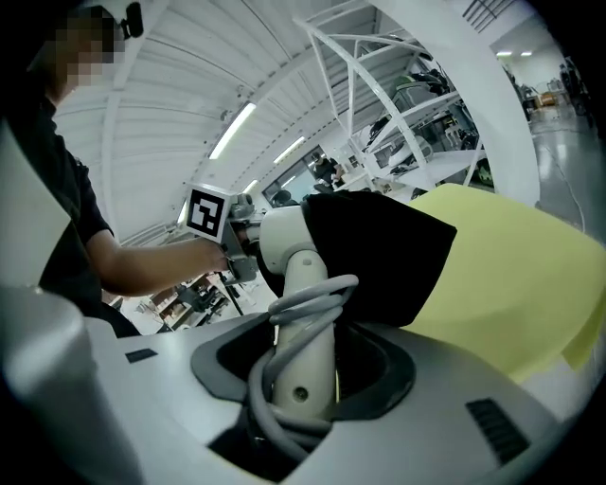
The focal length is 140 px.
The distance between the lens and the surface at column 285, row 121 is 10.0 feet.
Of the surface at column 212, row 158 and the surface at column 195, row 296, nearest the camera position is the surface at column 212, row 158.
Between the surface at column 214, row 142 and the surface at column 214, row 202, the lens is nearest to the surface at column 214, row 202.
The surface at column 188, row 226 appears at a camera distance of 0.6 feet.
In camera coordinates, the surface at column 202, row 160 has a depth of 8.0 feet.
